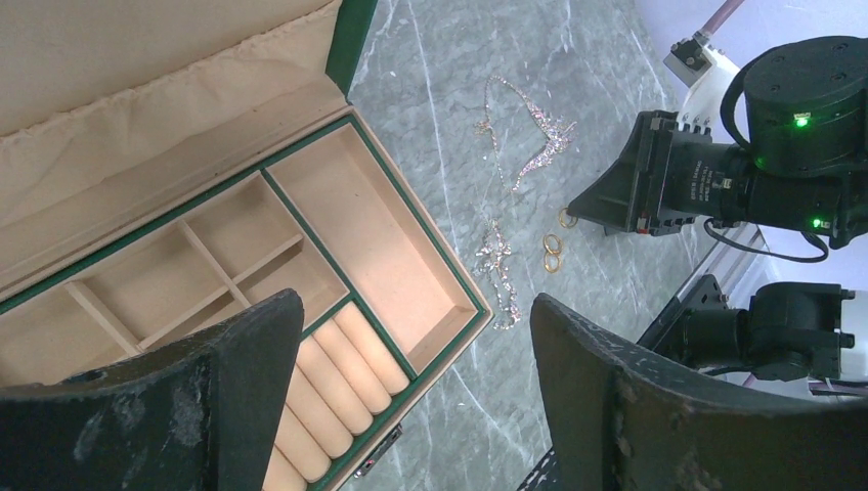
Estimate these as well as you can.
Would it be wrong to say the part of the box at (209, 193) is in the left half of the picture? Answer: No.
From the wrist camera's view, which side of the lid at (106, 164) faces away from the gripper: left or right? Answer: Left.
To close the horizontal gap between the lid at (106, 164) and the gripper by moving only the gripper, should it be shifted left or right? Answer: Left.
